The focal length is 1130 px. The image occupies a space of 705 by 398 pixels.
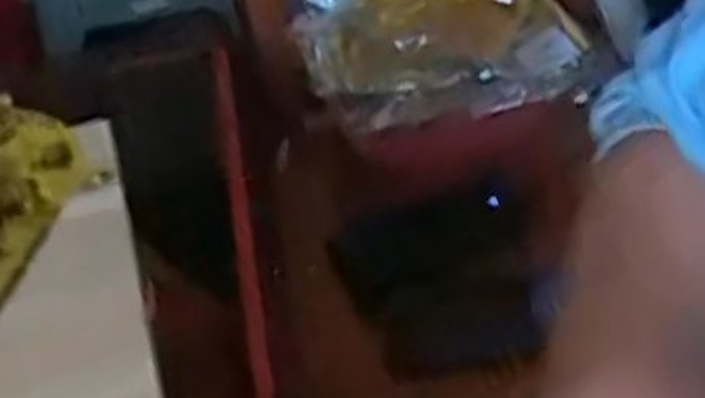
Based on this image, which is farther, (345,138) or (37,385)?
(345,138)

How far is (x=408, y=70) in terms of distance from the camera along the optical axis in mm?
977

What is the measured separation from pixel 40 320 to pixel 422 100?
54.8 cm

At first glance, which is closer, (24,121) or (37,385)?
(37,385)

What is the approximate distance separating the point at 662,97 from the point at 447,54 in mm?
616

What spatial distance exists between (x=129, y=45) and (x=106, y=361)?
1565mm

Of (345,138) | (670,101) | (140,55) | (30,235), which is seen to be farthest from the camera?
(140,55)

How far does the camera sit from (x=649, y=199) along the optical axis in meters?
0.39

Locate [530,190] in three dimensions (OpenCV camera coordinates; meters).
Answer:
(0.152, -0.007, 0.962)

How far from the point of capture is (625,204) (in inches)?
15.43

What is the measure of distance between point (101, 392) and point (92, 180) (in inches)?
5.01

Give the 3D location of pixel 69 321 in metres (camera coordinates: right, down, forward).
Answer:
(-0.107, 0.046, 0.439)

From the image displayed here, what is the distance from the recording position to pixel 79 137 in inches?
20.94

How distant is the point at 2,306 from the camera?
17.82 inches

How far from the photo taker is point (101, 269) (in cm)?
46.0

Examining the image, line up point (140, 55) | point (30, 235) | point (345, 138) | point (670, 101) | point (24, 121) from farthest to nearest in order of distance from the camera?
point (140, 55) > point (345, 138) > point (24, 121) > point (30, 235) > point (670, 101)

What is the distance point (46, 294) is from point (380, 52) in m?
0.62

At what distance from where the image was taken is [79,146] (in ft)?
1.74

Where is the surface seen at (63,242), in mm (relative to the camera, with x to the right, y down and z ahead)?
(-119, 18, 478)

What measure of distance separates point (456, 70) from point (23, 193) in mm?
530

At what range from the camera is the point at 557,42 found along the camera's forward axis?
1.03 metres

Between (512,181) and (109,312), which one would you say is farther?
(512,181)

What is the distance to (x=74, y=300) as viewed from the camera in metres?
0.45
